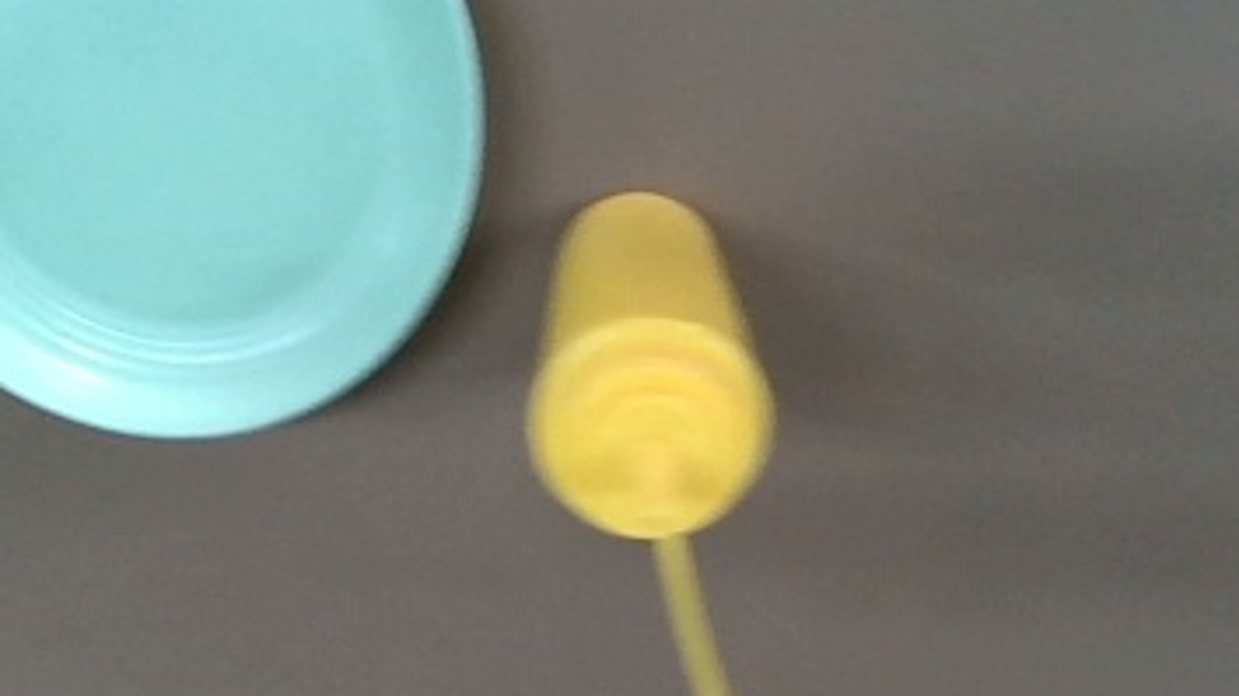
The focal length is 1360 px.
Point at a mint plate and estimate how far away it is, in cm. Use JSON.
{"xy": [138, 75], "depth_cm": 40.1}
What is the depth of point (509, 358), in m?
0.425
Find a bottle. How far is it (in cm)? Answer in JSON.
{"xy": [649, 361], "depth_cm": 26.8}
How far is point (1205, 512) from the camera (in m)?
0.412
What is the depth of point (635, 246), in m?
0.338
